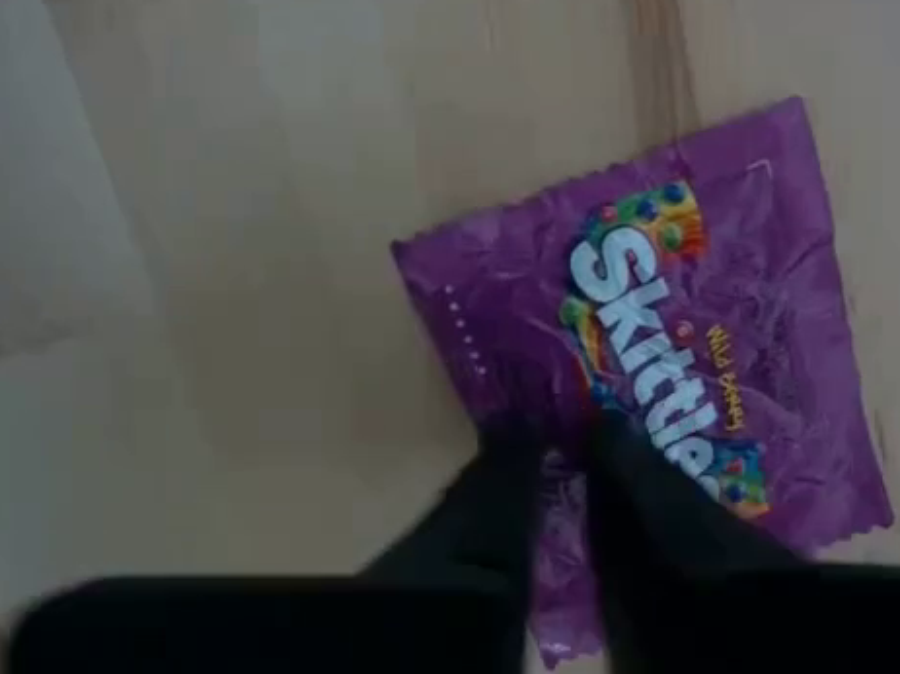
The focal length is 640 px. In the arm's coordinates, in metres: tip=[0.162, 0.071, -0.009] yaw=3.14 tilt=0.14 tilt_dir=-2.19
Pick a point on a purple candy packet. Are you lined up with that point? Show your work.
Purple candy packet: at (673, 363)
Going straight down, the gripper lands at: (538, 423)
Offset right in the image ≈ 0.022 m
Offset up in the image ≈ 0.013 m
Image right, in the arm's axes = (cos(yaw), sin(yaw)) = (cos(3.14), sin(3.14)) = (-1.000, 0.002)
Image up, in the arm's axes = (-sin(yaw), cos(yaw)) = (-0.002, -1.000)
Move = offset right × image right + offset up × image up = 0.022 × (-1.000, 0.002) + 0.013 × (-0.002, -1.000) = (-0.022, -0.013) m
Goal = tip + move = (0.162, 0.071) + (-0.022, -0.013) = (0.140, 0.058) m
Distance to move = √((-0.022)² + (-0.013)²) = 0.026 m
Lined up (within 0.02 m)? 0.026 ≥ 0.02, so no
